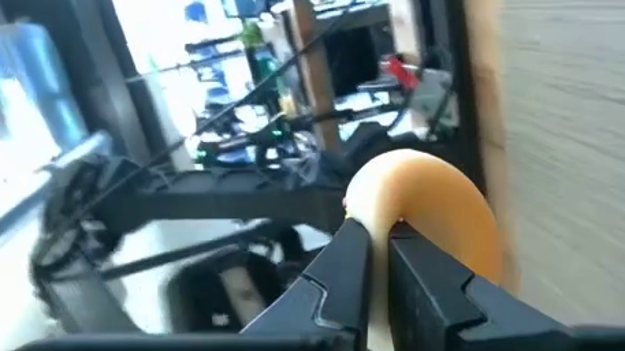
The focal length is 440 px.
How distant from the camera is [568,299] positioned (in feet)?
1.11

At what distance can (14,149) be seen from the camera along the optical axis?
11.905 ft

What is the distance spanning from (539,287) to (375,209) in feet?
1.13

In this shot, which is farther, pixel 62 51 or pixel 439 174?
pixel 62 51

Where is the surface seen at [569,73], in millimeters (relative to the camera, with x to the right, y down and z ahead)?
(162, -64, 267)

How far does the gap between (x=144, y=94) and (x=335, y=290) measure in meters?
4.37

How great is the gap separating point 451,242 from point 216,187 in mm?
347

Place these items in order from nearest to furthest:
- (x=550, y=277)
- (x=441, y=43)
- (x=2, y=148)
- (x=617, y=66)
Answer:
(x=617, y=66) → (x=550, y=277) → (x=441, y=43) → (x=2, y=148)

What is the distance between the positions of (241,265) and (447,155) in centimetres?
25.8

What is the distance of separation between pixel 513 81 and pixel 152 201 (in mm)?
336

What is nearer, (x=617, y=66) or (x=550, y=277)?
(x=617, y=66)

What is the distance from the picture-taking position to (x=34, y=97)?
383.5cm

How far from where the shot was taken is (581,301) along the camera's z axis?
0.32m

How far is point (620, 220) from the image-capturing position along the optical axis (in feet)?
0.85

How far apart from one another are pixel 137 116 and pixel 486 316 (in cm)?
440.9

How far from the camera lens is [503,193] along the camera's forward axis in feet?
1.29

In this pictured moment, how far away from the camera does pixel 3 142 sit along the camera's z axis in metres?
3.55

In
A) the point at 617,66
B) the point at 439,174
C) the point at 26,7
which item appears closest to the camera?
the point at 439,174

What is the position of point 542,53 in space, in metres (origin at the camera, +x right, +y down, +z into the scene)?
(0.155, -0.082, 0.289)

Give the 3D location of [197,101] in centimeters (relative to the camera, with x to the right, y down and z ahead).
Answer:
(-103.9, -67.5, 413.5)

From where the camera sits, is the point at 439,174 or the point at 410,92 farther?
the point at 410,92

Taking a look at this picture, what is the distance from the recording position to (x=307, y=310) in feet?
0.21

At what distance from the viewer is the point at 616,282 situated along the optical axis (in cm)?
27.8
